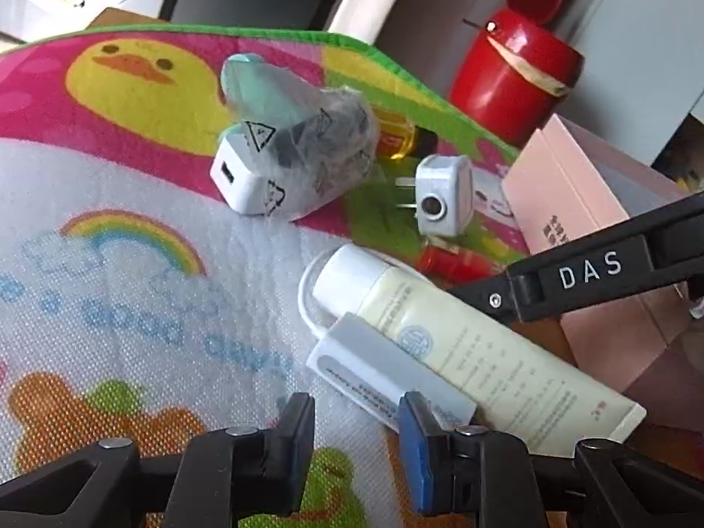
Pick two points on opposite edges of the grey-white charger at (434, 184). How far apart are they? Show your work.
True size ≈ 4.2 cm
Opposite edges: (433, 156), (436, 235)
Apparent size = √((436 - 433)² + (235 - 156)²) = 79 px
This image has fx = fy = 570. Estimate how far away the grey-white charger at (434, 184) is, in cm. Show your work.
Depth = focal length × true size / apparent size = 570 × 4.2 / 79 = 30.3 cm
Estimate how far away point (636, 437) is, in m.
0.253
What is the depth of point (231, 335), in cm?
19.5
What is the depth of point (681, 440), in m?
0.270
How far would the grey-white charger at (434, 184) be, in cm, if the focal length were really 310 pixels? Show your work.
Depth = focal length × true size / apparent size = 310 × 4.2 / 79 = 16.5 cm
